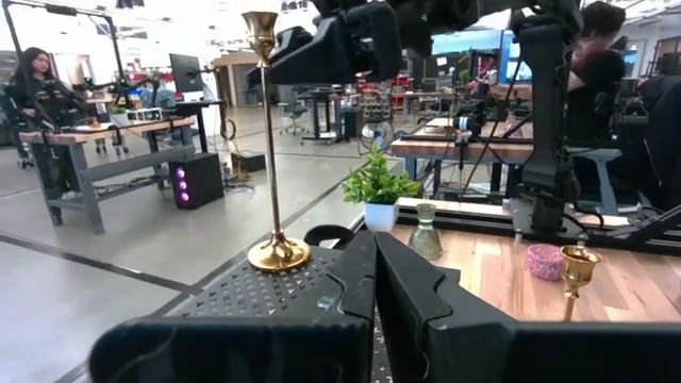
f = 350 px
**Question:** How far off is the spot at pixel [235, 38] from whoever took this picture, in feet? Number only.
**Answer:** 18.0

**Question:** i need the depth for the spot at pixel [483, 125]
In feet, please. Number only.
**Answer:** 5.9

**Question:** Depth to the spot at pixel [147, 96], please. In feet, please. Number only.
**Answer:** 12.5

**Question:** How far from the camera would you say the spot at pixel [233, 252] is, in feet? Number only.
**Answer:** 8.5

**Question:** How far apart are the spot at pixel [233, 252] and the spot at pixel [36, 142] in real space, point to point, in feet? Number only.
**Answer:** 7.0

